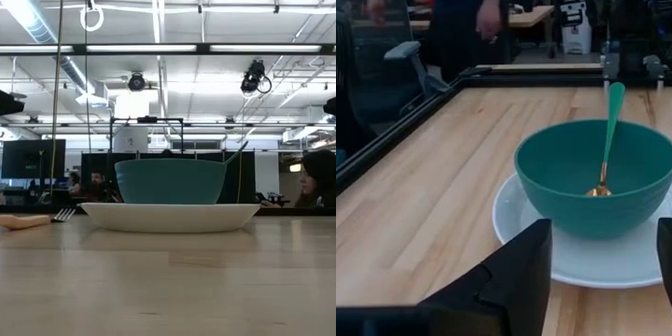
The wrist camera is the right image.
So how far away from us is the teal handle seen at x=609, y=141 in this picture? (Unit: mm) about 358 mm
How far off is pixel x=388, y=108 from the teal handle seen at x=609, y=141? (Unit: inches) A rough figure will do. about 66 in
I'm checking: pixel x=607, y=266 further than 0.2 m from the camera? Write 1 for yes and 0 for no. 1
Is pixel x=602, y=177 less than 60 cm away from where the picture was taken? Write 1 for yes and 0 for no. 1
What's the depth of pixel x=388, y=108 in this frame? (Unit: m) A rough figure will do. about 1.89 m
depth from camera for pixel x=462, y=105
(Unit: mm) about 716 mm
